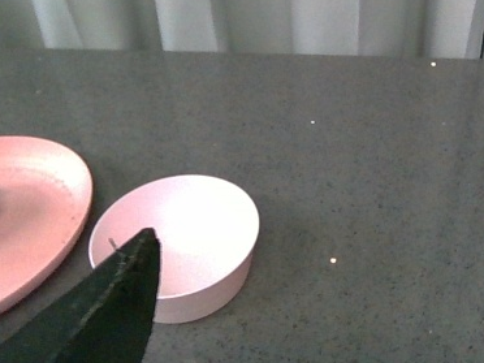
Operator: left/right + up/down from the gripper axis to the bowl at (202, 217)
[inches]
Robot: 3.9 inches left, 8.4 inches down
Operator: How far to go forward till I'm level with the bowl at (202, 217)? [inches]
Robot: around 10.3 inches
